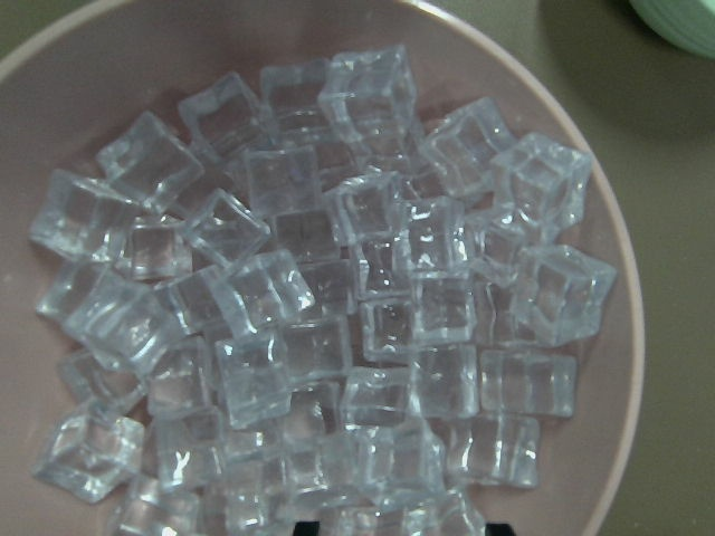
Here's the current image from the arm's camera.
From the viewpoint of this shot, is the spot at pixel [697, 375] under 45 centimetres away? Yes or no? yes
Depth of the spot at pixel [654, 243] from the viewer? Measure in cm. Its depth is about 25.8 centimetres.
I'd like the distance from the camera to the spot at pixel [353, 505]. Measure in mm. I'd say 181 millimetres.
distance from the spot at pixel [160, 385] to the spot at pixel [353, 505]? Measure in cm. Around 7.9 centimetres.
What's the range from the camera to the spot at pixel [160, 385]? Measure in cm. I'd say 17.7 centimetres.
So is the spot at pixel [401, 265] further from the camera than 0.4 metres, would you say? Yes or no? no
